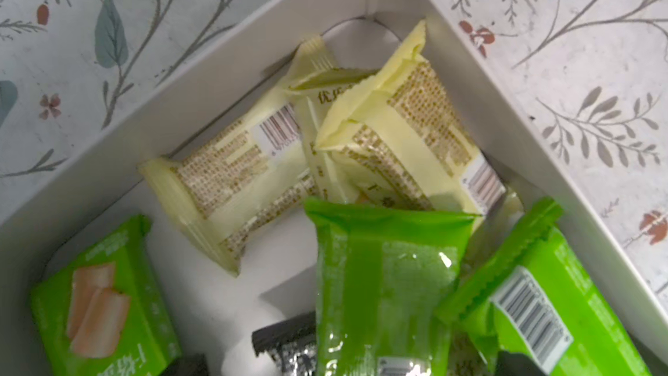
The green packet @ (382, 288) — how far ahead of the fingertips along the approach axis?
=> Roughly 3.0 centimeters ahead of the tips.
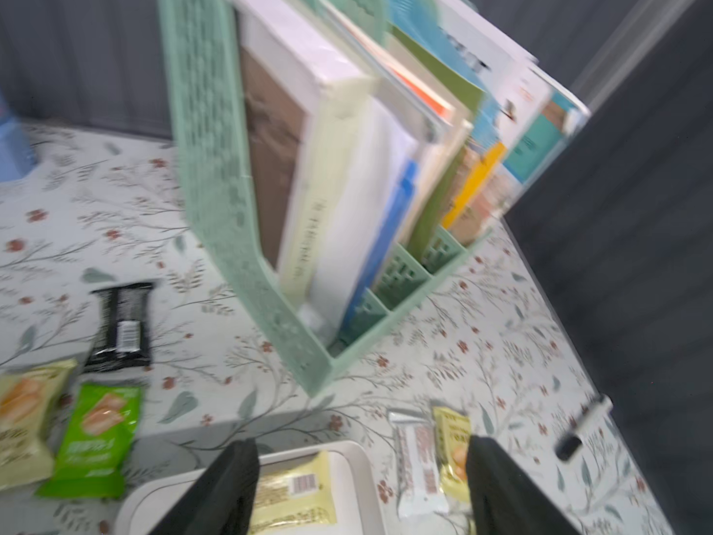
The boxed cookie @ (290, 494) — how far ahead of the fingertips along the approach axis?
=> Roughly 10.7 centimeters ahead of the tips.
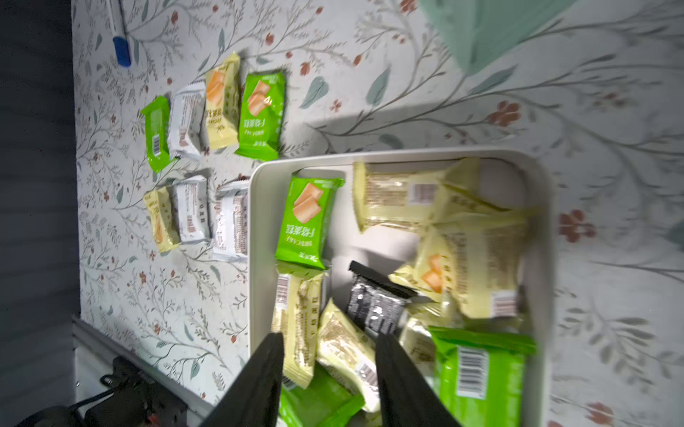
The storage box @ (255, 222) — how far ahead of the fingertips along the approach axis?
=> Roughly 10.4 centimeters ahead of the tips.
